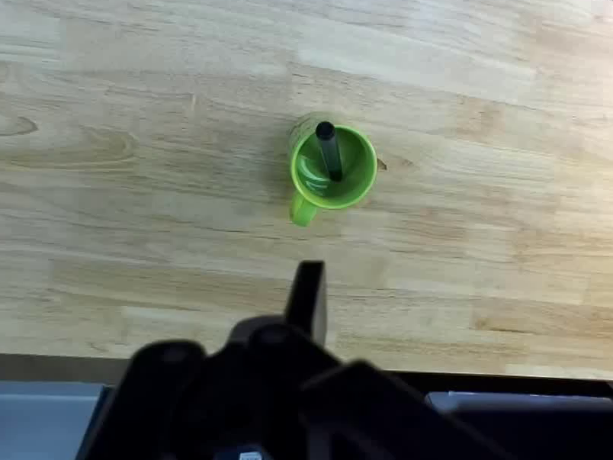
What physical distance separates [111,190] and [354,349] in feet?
1.164

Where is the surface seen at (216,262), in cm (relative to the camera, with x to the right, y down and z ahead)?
(-10.4, 3.7, 67.5)

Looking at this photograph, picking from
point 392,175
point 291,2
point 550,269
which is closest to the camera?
point 291,2

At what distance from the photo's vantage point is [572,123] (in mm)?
662

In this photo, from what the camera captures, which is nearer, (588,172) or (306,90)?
(306,90)

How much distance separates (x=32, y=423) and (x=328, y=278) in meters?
0.966

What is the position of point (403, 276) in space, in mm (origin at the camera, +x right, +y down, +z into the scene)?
(125, 60, 710)

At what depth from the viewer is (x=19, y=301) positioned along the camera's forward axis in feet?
2.183

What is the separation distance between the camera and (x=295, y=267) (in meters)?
0.689

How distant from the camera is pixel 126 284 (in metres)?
0.672

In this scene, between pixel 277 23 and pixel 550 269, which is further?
pixel 550 269

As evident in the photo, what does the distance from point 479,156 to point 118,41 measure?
0.418 m

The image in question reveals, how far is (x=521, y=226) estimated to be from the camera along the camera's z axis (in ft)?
2.312

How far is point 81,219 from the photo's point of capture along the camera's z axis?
64.0cm

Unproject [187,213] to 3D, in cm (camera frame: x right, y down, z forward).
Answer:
(-13.2, -1.9, 65.1)

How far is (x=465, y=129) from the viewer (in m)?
0.651

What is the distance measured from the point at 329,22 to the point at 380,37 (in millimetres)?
58

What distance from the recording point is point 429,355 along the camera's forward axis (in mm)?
758

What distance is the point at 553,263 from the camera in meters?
0.729

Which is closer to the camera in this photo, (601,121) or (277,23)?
(277,23)

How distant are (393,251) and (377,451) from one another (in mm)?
624

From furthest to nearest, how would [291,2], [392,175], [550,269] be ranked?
[550,269]
[392,175]
[291,2]

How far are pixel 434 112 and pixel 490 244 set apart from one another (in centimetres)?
19.3
